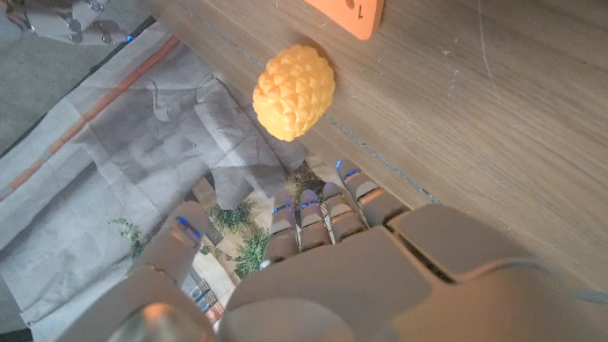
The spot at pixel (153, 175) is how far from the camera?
It's roughly 0.774 meters from the lens.
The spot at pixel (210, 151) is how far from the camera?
It's roughly 0.785 meters from the lens.
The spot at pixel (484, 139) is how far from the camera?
It's roughly 0.228 meters from the lens.
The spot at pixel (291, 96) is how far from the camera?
It's roughly 0.284 meters from the lens.
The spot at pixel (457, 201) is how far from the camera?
It's roughly 0.341 meters from the lens.
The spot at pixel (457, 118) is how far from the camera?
It's roughly 0.233 meters from the lens.
